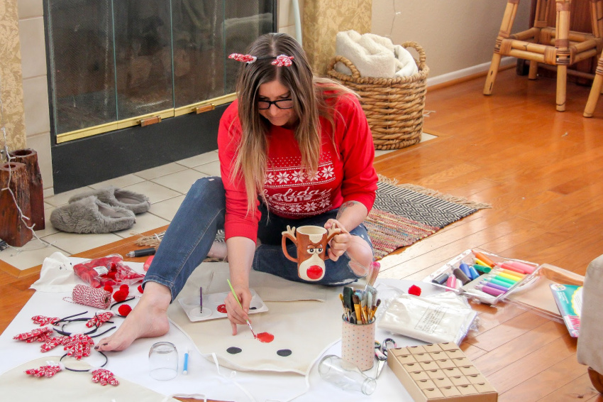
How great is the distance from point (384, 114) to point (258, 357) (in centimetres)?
177

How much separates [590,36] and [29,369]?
3510 millimetres

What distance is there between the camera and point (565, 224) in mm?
2582

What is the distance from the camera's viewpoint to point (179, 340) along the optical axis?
180 cm

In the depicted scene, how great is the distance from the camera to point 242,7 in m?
3.29

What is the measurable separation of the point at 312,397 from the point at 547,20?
135 inches

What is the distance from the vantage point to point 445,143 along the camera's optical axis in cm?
346

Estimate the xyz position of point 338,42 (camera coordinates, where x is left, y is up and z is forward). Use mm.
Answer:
(-167, 722, 3373)

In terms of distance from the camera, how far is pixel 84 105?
9.36 feet

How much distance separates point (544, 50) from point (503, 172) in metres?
1.15

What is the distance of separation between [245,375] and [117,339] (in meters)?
0.32

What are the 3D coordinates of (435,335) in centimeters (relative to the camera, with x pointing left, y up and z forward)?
(-33, -33, 180)

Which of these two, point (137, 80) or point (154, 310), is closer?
point (154, 310)

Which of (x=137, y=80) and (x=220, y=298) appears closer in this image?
(x=220, y=298)

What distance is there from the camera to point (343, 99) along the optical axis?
1916mm

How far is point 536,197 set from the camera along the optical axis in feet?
9.26

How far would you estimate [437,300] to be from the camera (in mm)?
1989

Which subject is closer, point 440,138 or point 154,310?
point 154,310

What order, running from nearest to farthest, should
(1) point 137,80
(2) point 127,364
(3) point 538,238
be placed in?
(2) point 127,364 < (3) point 538,238 < (1) point 137,80

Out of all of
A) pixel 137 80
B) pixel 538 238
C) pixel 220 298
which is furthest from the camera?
pixel 137 80

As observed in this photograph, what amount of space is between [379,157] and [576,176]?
822mm

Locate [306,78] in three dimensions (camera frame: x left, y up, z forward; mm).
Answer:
(-11, 290, 1747)

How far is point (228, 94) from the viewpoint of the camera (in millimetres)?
3408
